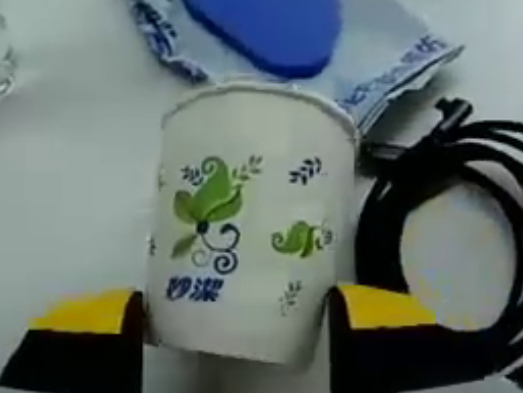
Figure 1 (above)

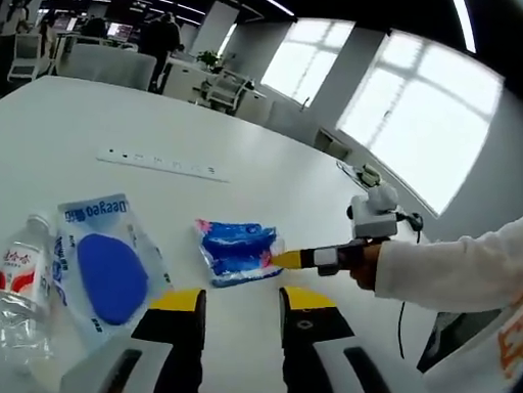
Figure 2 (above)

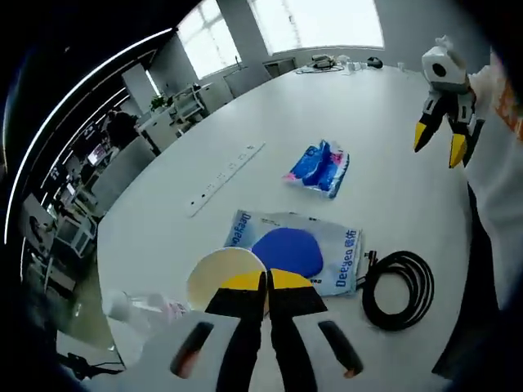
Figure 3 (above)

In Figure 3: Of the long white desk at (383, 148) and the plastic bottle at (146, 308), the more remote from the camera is the long white desk.
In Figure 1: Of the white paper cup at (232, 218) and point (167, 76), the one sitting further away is point (167, 76).
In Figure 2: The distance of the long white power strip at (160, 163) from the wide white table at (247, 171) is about 240 millimetres.
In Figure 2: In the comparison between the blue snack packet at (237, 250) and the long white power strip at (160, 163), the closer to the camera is the blue snack packet.
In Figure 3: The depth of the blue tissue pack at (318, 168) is 320 millimetres.
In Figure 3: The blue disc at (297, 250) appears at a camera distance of 244 millimetres.
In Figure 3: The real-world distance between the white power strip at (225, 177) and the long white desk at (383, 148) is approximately 405 millimetres.
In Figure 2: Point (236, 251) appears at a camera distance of 298 millimetres.
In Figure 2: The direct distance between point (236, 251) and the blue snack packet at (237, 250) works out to 2 millimetres.
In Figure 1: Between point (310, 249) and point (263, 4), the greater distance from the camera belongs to point (263, 4).
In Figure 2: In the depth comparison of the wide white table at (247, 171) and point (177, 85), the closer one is the wide white table at (247, 171).
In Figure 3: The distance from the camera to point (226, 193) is 394 millimetres.
